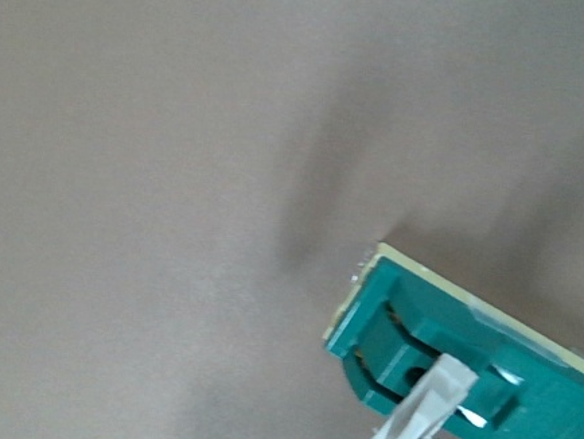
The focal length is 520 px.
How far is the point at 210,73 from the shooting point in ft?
0.693

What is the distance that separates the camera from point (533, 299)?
20.6 cm

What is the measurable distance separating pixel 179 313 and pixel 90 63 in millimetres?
113

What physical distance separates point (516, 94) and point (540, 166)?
0.092 ft

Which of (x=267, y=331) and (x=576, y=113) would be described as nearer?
(x=576, y=113)

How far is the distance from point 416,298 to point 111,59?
0.154 m

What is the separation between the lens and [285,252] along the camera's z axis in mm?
223

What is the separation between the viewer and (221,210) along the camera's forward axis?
22.4cm

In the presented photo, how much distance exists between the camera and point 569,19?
0.182 m

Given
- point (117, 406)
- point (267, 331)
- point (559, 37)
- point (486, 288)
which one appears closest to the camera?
point (559, 37)

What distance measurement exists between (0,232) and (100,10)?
115 millimetres

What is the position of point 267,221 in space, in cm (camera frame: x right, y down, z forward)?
(-1.0, 0.1, 22.1)

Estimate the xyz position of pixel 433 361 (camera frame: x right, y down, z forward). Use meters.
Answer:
(0.047, 0.047, 0.169)

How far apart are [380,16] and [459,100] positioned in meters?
0.042

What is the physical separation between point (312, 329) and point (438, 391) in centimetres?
7.8

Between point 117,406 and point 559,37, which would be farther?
point 117,406

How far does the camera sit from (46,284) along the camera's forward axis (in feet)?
0.823

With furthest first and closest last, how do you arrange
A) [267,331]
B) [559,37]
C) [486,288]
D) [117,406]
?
[117,406], [267,331], [486,288], [559,37]

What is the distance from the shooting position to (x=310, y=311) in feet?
0.745

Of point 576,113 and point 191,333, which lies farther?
point 191,333

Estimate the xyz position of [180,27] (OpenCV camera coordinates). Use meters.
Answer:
(-0.043, -0.074, 0.209)

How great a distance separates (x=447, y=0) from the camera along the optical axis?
18.8cm

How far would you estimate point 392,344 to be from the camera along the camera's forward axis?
0.176m
